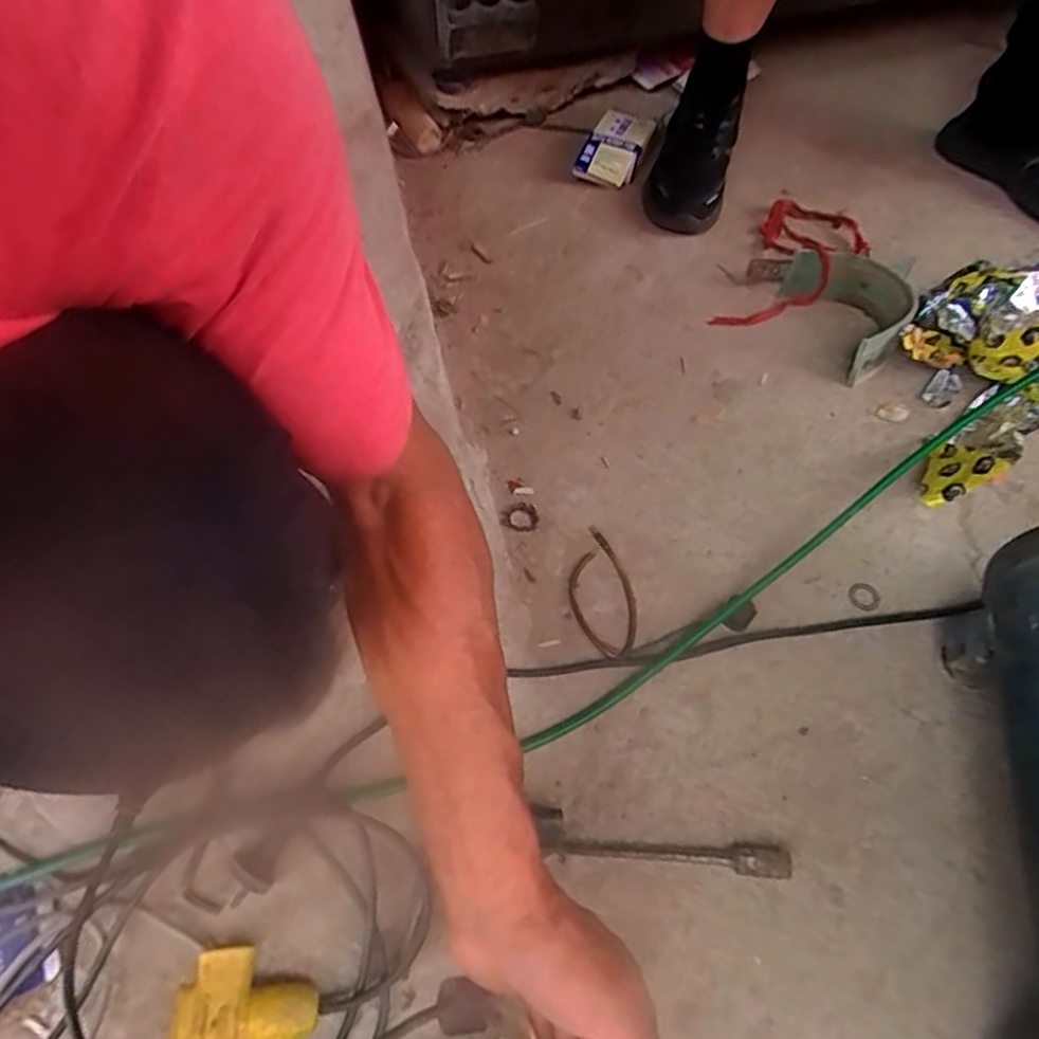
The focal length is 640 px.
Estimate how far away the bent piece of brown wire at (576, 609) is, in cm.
61.6
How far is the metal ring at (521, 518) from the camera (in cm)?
66.4
